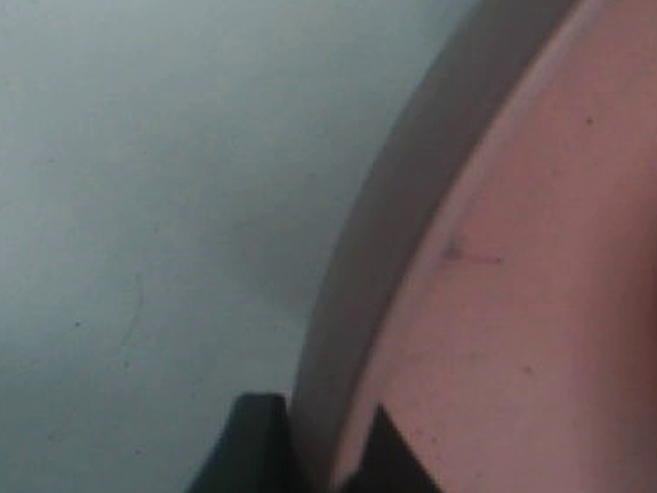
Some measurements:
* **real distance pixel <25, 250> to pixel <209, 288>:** 5.4 cm
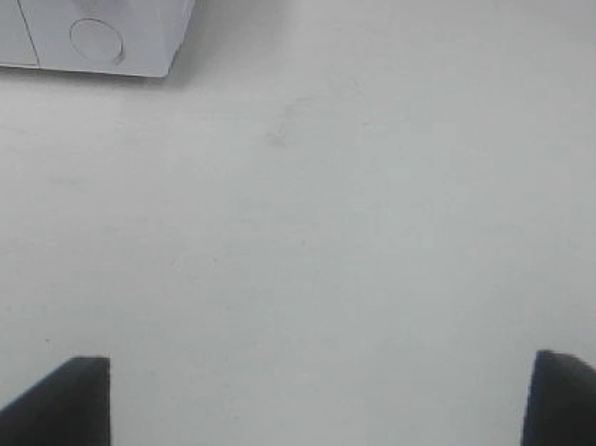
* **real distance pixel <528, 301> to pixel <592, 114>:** 18.6 cm
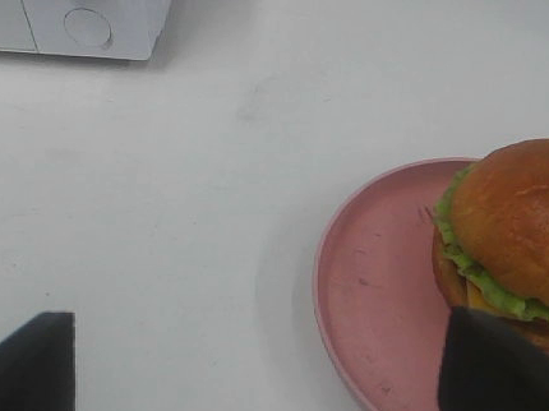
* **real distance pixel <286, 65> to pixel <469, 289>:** 27.5 cm
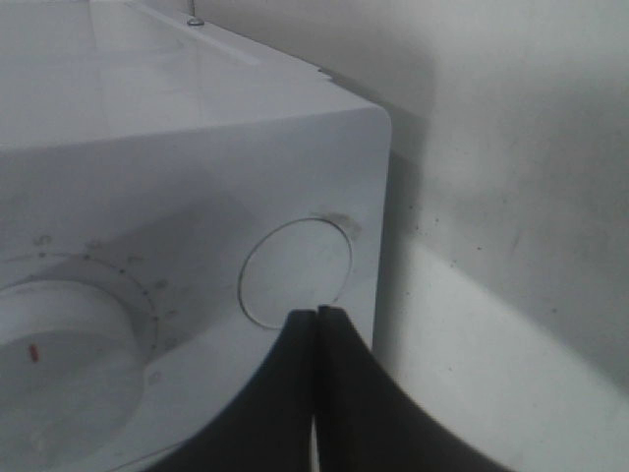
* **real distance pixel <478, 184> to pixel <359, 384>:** 7.3 cm
